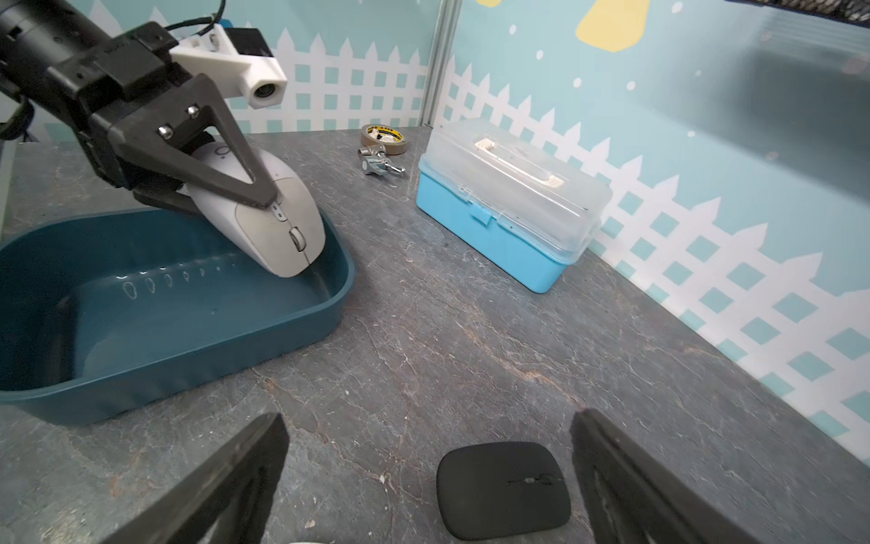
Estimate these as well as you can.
**Would you say the white mouse located at (279,235) is left or right of the gripper?**
left

**fingers to the storage box located at (518,202) how far
(in cm) Roughly is fine. Leave out the unit.**
35

**After a 30 cm push forward along its pointing axis, is the end effector still shy of the white mouse located at (279,235)? True or false?**
false

